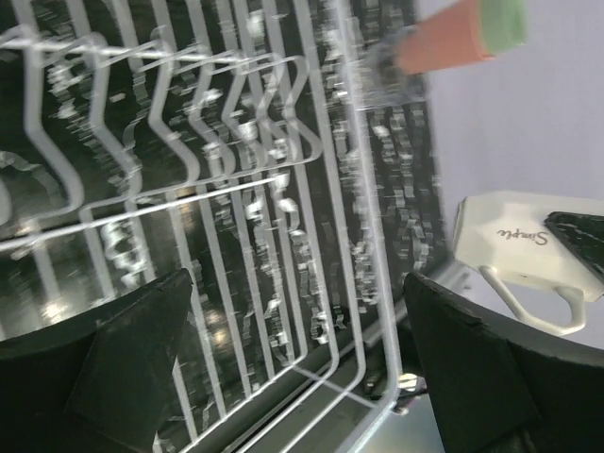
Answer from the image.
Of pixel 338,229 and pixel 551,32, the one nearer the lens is pixel 338,229.
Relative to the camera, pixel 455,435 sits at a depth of 10 cm.
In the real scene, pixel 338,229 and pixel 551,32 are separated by 48 cm, point to point.
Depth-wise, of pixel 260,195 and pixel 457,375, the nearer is pixel 457,375.
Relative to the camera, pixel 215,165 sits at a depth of 33 cm.
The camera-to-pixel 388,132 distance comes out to 54 cm.
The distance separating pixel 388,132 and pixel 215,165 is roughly 31 cm.
